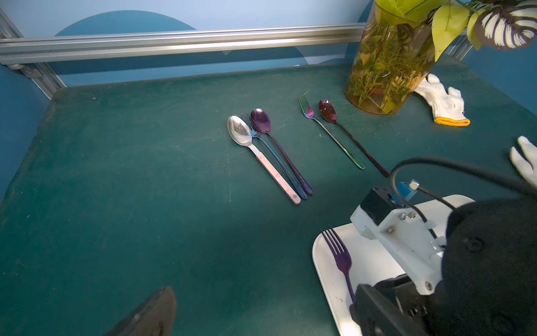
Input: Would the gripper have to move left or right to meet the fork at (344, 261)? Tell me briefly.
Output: Right, as far as I can tell.
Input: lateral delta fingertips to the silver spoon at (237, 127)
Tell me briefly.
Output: About 5.2 cm to the left, I think.
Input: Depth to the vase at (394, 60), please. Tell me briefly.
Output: Maybe 35.2 cm.
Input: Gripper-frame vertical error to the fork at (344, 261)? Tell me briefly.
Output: It's 12.3 cm down.
